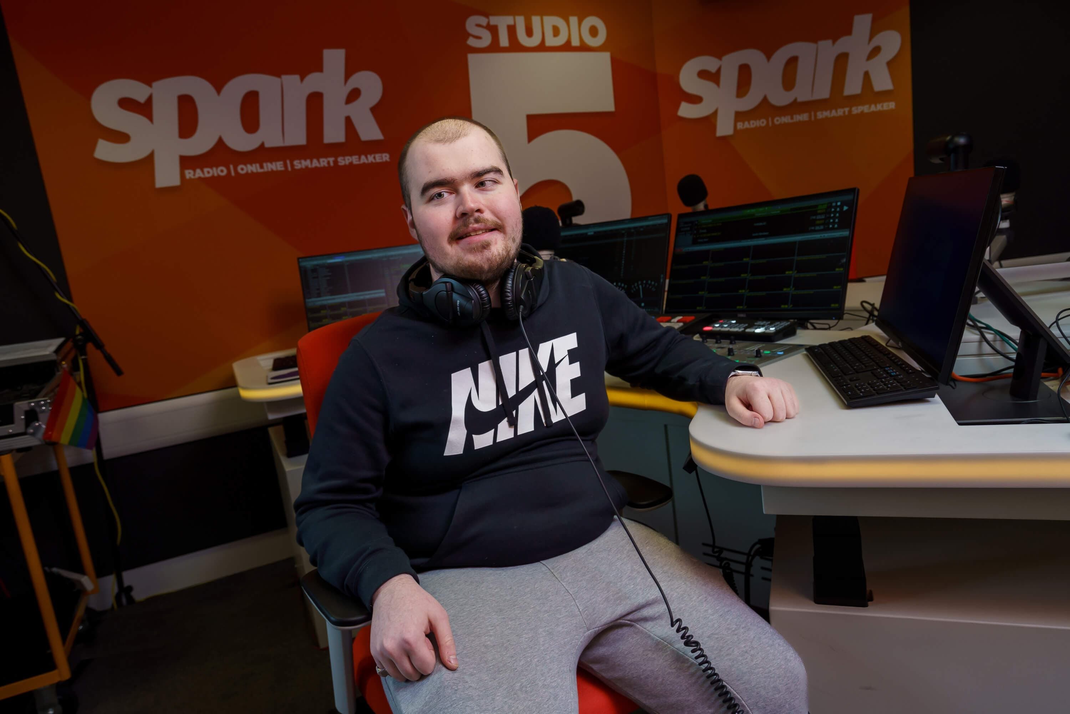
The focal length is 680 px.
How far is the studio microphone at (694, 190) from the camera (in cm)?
219.7
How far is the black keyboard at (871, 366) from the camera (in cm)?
124.0
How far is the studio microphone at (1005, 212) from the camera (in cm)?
178.0
